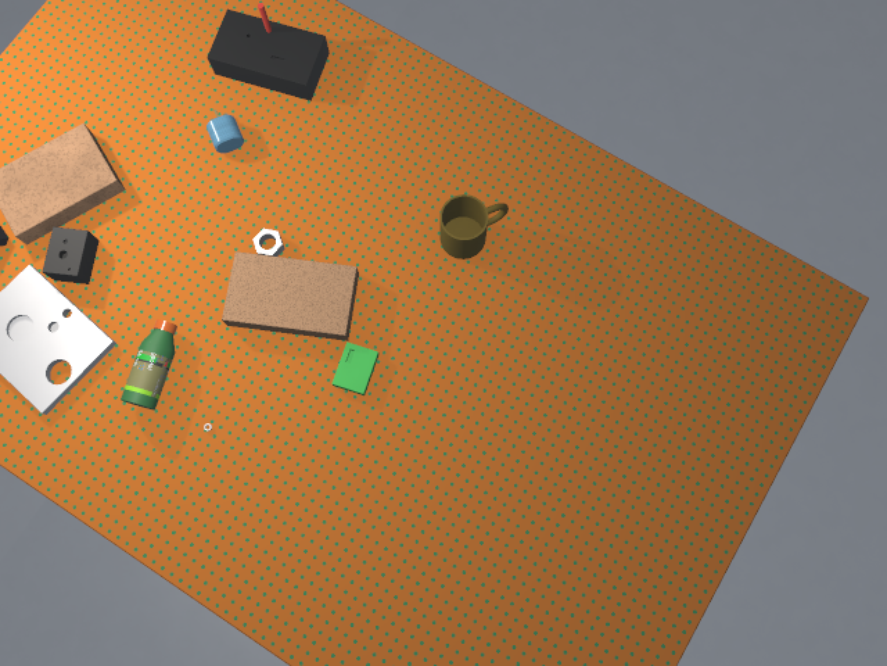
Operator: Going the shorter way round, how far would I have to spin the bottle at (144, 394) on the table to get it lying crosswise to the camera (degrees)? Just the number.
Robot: 75
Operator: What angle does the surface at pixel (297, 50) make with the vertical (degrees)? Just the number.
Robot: 90
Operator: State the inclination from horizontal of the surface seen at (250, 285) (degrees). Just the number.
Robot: 0
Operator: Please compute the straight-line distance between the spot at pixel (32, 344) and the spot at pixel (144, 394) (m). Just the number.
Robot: 0.196
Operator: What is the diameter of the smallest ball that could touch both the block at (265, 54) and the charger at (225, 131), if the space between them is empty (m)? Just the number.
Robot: 0.062
